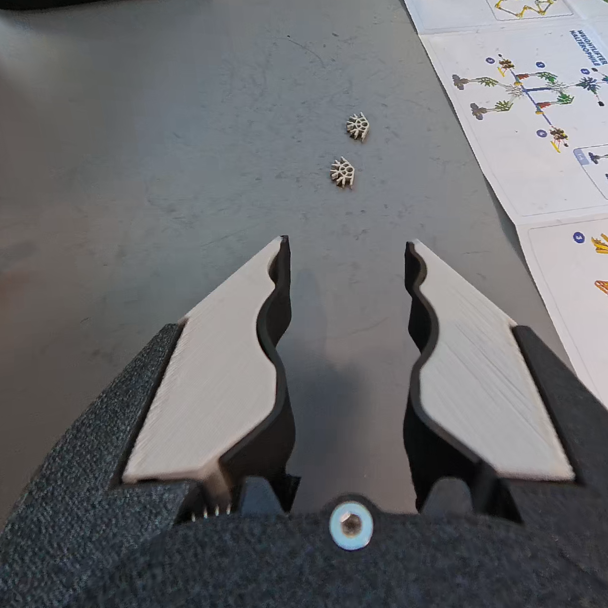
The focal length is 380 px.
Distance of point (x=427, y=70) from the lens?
Roughly 25.4 centimetres.

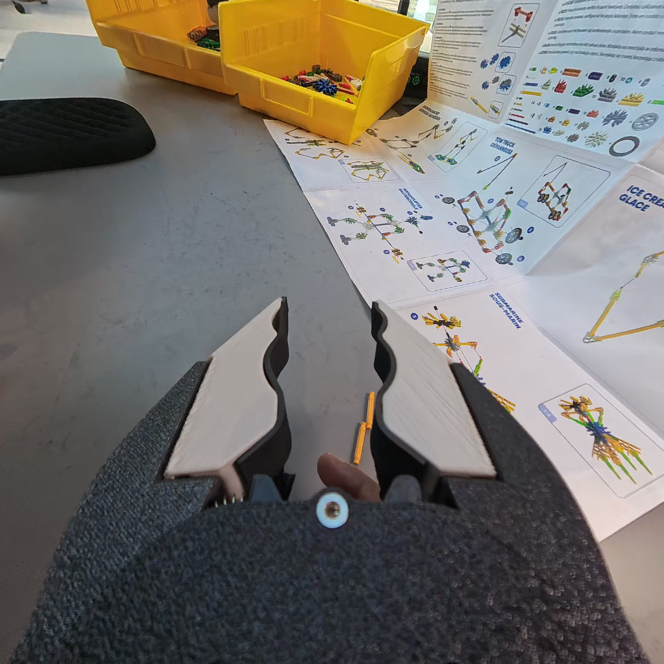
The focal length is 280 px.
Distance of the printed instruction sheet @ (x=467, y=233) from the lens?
Roughly 31.9 centimetres.

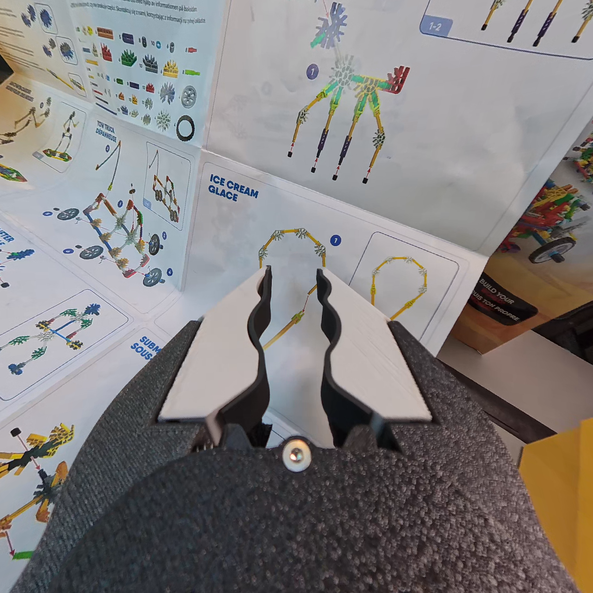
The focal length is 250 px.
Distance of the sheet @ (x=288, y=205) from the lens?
Roughly 16.2 centimetres.

